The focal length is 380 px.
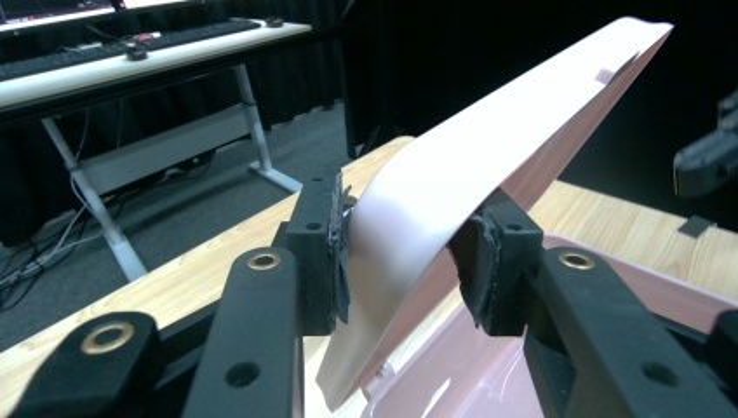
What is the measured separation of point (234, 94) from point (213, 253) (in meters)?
1.822

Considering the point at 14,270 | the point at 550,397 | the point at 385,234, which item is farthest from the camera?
the point at 14,270

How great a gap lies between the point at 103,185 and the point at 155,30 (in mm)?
738

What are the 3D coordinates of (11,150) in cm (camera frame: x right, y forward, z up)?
(-149.5, 156.9, 24.6)

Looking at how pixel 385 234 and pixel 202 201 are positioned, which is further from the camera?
pixel 202 201

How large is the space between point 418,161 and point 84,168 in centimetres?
170.1

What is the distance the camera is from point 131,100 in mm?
1736

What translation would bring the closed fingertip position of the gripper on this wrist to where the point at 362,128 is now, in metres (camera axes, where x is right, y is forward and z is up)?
(-0.036, 1.518, 0.359)

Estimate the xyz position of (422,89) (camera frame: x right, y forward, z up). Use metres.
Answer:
(0.200, 1.427, 0.452)

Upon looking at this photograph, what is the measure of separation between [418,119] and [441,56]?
0.924 ft

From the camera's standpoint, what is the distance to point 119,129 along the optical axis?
171.8 centimetres

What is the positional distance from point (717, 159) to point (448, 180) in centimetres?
22.7

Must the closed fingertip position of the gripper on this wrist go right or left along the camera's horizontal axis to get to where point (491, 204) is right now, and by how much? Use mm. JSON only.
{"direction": "right", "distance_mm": 19}

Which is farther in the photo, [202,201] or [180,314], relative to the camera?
[202,201]

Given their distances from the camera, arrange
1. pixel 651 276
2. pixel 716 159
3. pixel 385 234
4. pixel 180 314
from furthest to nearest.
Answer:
pixel 180 314, pixel 651 276, pixel 716 159, pixel 385 234

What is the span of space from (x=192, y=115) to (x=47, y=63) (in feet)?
2.672

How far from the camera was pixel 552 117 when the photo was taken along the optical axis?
0.328 ft

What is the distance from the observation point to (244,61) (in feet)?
3.910

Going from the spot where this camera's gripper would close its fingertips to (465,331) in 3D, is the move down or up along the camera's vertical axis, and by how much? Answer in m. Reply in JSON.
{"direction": "down", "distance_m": 0.079}

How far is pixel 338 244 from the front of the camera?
0.279ft

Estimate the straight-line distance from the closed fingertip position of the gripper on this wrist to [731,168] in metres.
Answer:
0.233

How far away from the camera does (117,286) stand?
4.677ft

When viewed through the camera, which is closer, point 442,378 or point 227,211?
point 442,378

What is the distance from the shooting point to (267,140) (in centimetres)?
234.1

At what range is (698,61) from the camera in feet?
2.431

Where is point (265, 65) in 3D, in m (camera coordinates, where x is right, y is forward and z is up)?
(-0.616, 2.238, 0.856)

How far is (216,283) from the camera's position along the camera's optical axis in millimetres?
460
